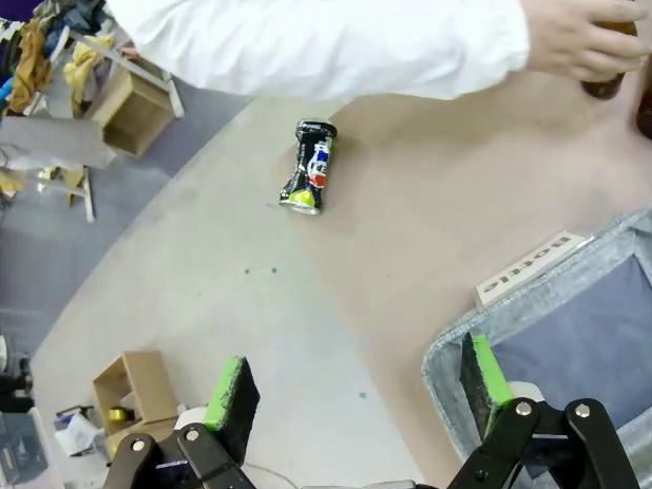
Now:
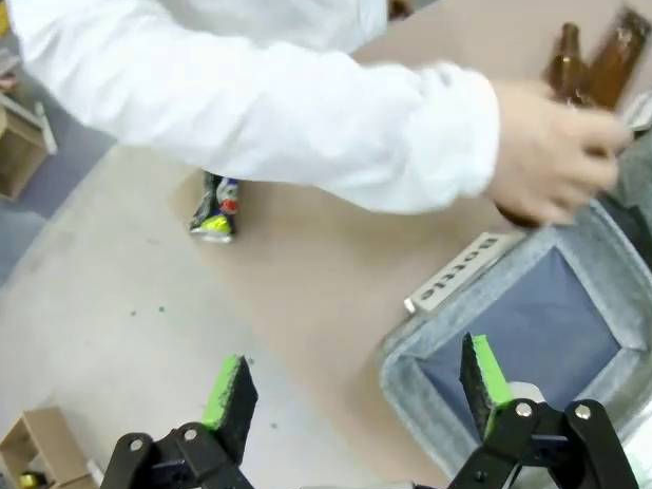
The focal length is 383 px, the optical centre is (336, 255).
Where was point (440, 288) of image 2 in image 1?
[503, 283]
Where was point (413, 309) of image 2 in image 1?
[479, 300]
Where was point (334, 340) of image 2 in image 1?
[401, 318]
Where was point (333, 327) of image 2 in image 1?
[402, 306]
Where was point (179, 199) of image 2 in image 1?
[277, 170]
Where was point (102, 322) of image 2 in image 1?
[215, 277]
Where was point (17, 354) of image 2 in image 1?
[128, 298]
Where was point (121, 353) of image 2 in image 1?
[229, 307]
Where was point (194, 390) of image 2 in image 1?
[292, 350]
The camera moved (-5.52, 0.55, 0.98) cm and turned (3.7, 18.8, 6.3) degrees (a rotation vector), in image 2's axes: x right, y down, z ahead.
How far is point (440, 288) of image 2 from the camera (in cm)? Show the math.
Match in image 1: (503, 283)
Lens distortion: too large to triangulate
Depth by eye ≈ 36.1 cm
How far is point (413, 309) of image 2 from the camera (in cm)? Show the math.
Match in image 1: (479, 300)
Lens distortion: too large to triangulate
Depth by eye ≈ 39.7 cm
